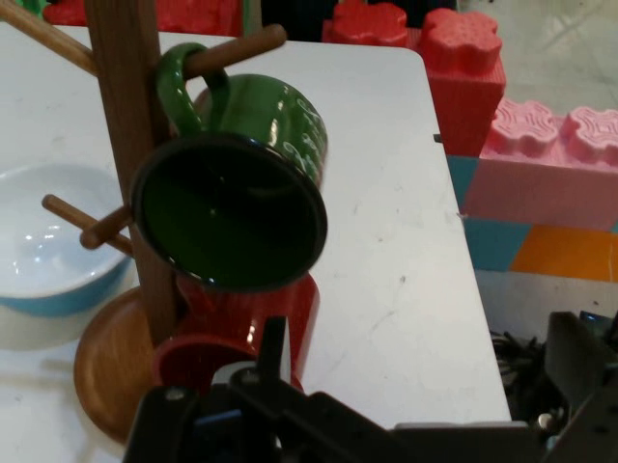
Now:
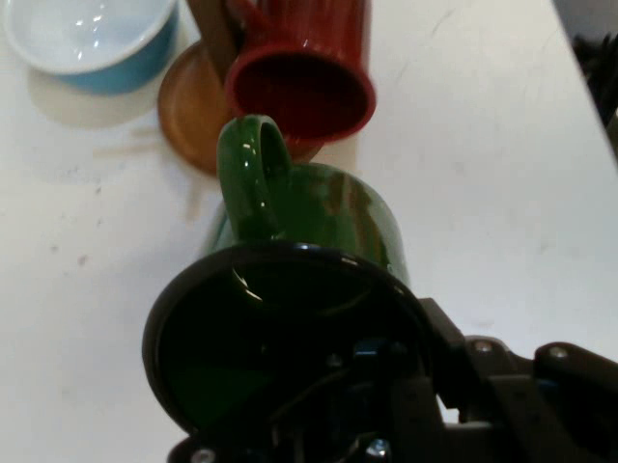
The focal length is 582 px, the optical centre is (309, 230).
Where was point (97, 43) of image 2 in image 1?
[38, 259]
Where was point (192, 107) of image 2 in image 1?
[116, 352]
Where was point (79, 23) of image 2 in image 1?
[28, 238]
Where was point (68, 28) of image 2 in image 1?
[16, 236]
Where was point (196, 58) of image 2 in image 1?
[136, 302]
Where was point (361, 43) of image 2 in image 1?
[302, 344]
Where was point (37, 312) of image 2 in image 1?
out of view
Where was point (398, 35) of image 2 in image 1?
[341, 322]
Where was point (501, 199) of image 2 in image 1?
out of view
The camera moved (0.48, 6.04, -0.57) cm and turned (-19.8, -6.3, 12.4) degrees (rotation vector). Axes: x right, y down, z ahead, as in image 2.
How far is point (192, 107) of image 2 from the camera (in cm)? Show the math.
Same point in image 1: (116, 352)
Lens distortion: small
Corrected for the turn = (116, 352) rotated by (19.8, 6.3, -12.4) degrees = (196, 179)
Parallax in y = 179 - 107 = 72 px
Pixels from centre = 179 - 230 = -51 px
Depth = (focal length × move down - pixels from centre × move ahead) / parallax = (582 × 6.04 - (-51) × (-0.57)) / 72 = (3515.28 - 29.07) / 72 = 3486.21 / 72 = 48.4 cm
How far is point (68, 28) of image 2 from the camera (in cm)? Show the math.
Same point in image 1: (16, 236)
Lens distortion: small
Corrected for the turn = (16, 236) rotated by (19.8, 6.3, -12.4) degrees = (69, 91)
Parallax in y = 91 - 28 = 63 px
Pixels from centre = 91 - 230 = -139 px
Depth = (focal length × move down - pixels from centre × move ahead) / parallax = (582 × 6.04 - (-139) × (-0.57)) / 63 = (3515.28 - 79.23) / 63 = 3436.05 / 63 = 54.5 cm
